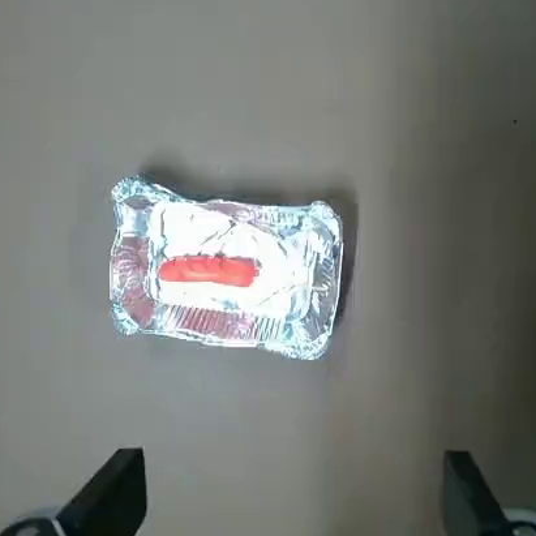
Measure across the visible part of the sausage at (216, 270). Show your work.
True span ≈ 9.8 cm
Endpoints: (161, 266), (257, 273)
Span in the image = √((257 - 161)² + (273 - 266)²) = 96 px
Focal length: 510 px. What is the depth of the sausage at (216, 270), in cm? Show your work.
Depth = focal length · true span / span in the image = 510 · 9.8 / 96 = 52.1 cm
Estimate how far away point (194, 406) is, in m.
0.571
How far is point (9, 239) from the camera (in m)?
0.529
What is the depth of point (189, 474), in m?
0.590
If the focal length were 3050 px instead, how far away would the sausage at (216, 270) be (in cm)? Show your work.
Depth = focal length · true span / span in the image = 3050 · 9.8 / 96 = 311.4 cm
